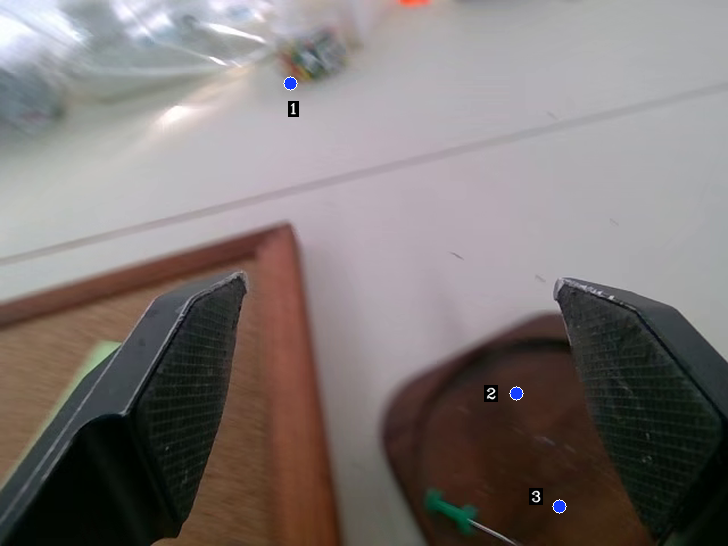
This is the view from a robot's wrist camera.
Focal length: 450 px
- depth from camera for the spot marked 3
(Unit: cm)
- 12.0 centimeters
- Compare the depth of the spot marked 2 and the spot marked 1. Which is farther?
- the spot marked 1
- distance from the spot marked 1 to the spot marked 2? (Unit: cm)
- 33.1 centimeters
